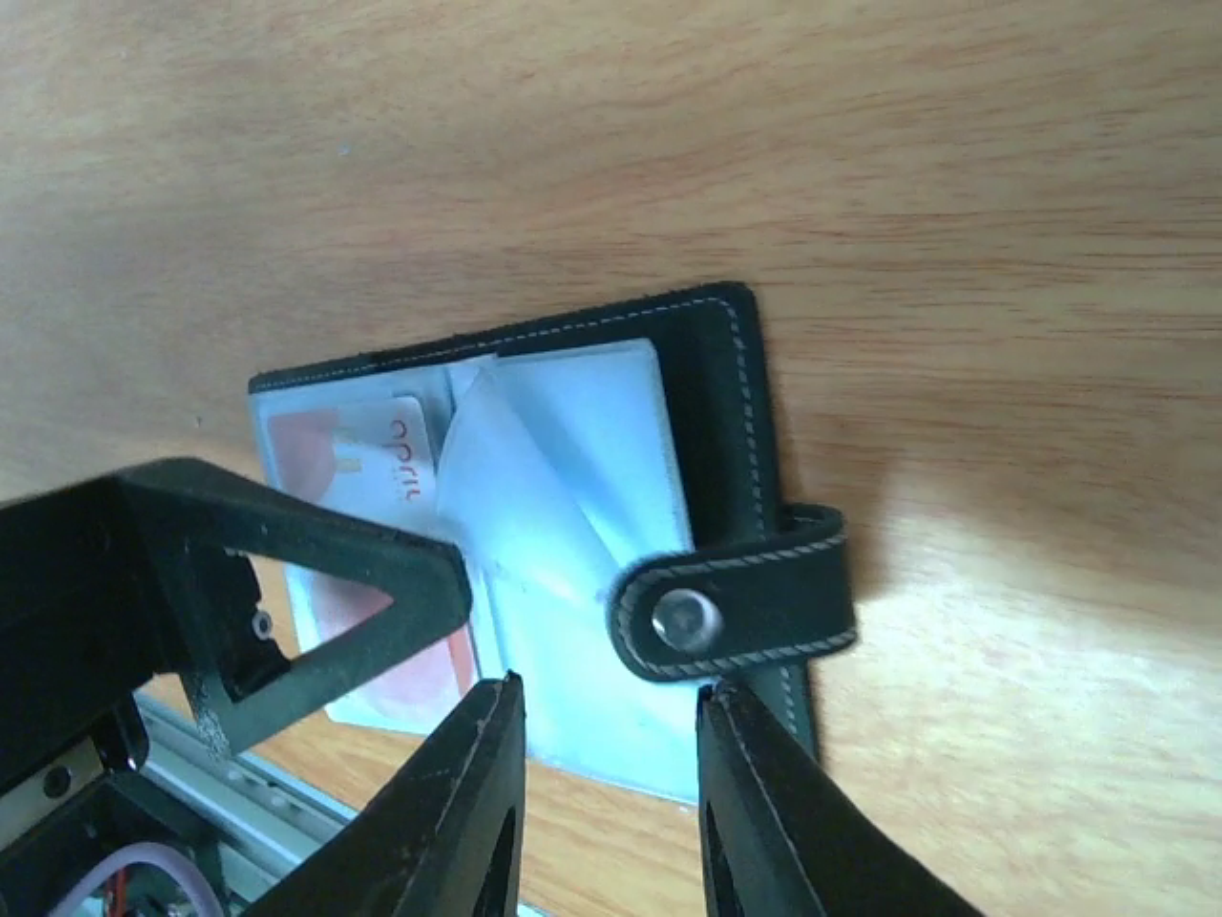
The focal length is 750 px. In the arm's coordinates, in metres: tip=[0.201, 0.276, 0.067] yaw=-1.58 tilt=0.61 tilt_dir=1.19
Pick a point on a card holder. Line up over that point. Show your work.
Card holder: pixel (745, 606)
Going straight down, the gripper lands at: (712, 629)
Offset right in the picture ~ 0.004 m
Offset up in the picture ~ 0.004 m
Picture right, in the arm's axes = (cos(yaw), sin(yaw)) = (cos(-1.58), sin(-1.58)) = (-0.009, -1.000)
Picture up, in the arm's axes = (-sin(yaw), cos(yaw)) = (1.000, -0.009)
Move = offset right * picture right + offset up * picture up = 0.004 * (-0.009, -1.000) + 0.004 * (1.000, -0.009) = (0.004, -0.004) m
Goal = tip + move = (0.201, 0.276) + (0.004, -0.004) = (0.205, 0.272) m
Length of the move = sqrt(0.004**2 + (-0.004)**2) = 0.006 m
Lined up to begin with (within 0.02 m)? 0.006 < 0.02, so yes
